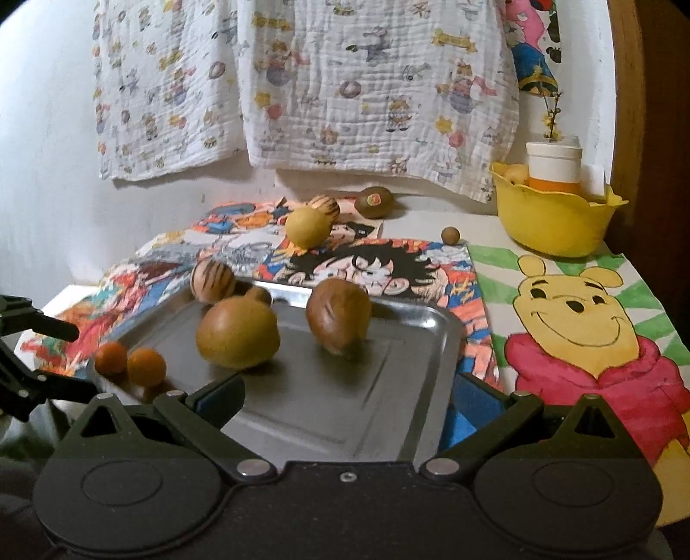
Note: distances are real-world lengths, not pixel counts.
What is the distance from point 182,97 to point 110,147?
0.944 feet

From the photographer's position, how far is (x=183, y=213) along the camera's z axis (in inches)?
26.81

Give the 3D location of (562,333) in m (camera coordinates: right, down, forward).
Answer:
(0.200, 0.034, 0.252)

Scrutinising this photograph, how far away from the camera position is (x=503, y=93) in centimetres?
37.9

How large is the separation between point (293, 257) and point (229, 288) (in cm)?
12.2

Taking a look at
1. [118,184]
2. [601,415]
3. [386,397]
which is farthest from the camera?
[118,184]

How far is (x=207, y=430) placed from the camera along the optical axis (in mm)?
67

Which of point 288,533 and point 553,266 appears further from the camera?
point 553,266

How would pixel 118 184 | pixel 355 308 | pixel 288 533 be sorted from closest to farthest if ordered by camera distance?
pixel 288 533, pixel 355 308, pixel 118 184

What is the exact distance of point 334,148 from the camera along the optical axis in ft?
1.670

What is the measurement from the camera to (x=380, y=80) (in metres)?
0.434

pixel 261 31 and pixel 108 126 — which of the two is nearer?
pixel 261 31

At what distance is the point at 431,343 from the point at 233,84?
0.570m

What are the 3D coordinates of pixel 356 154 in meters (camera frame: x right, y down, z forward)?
(0.014, -0.242, 0.509)

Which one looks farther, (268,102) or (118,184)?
(118,184)

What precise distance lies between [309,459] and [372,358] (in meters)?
0.097

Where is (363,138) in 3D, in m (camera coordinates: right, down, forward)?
(0.024, -0.264, 0.493)

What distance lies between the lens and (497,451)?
61 millimetres

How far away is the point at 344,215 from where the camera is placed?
552 millimetres

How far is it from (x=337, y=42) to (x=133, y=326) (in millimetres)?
510

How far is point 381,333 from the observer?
0.269 metres

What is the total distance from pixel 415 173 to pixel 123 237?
82.2 centimetres

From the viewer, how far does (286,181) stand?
0.566m
